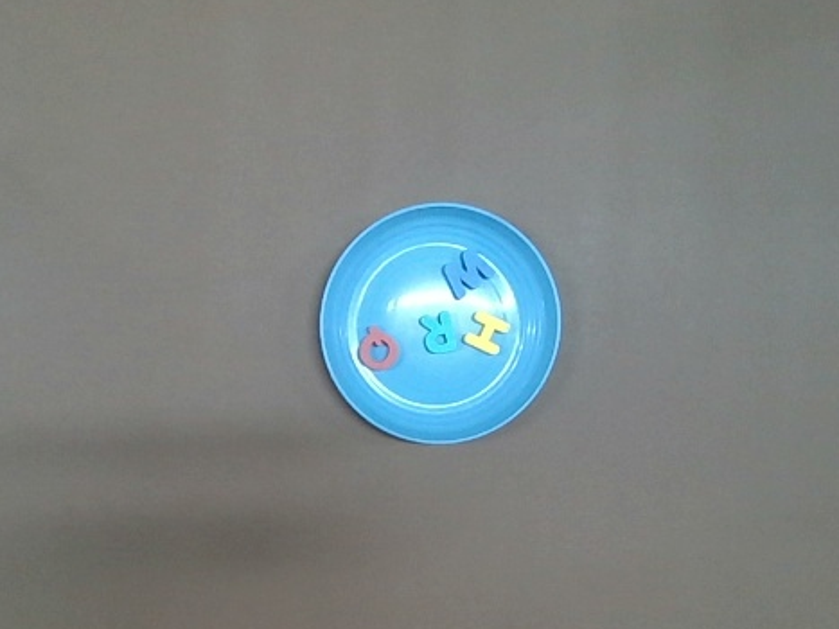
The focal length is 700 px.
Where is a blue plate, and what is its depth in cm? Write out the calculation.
Pixel: (441, 320)
Edges: (320, 323), (559, 323)
Span in pixels = 559 − 320 = 239 px
Real span ≈ 19.6 cm
Distance = focal length × real span ÷ span in pixels = 700 × 19.6 ÷ 239 = 57.4 cm
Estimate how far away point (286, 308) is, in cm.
59.4
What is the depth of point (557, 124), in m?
0.570
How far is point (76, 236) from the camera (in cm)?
59.3
